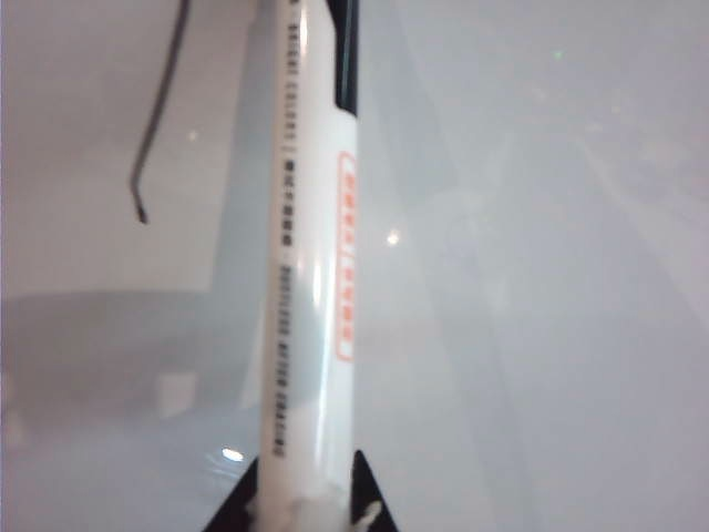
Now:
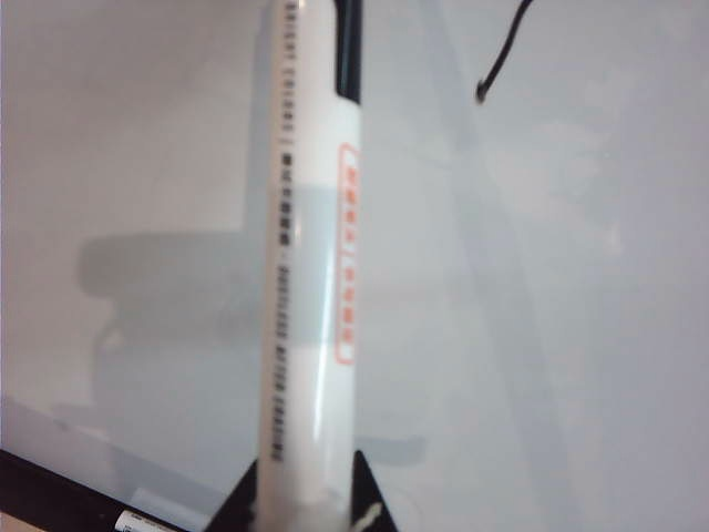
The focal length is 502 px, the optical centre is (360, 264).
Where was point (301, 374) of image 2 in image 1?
moved
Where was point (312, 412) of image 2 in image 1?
moved
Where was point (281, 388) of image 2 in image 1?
moved
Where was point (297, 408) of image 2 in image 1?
moved
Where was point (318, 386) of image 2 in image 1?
moved
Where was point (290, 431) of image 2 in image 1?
moved
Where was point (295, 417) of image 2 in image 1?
moved
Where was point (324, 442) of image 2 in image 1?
moved
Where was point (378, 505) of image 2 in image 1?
on the gripper
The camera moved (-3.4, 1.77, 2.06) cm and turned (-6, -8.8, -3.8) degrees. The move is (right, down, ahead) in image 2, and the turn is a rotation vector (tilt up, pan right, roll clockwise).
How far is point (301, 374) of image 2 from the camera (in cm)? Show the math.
Same point in image 1: it moved, so can't triangulate
Estimated depth: about 8.0 cm
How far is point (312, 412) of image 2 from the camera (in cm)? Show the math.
Same point in image 1: it moved, so can't triangulate
Estimated depth: about 8.0 cm
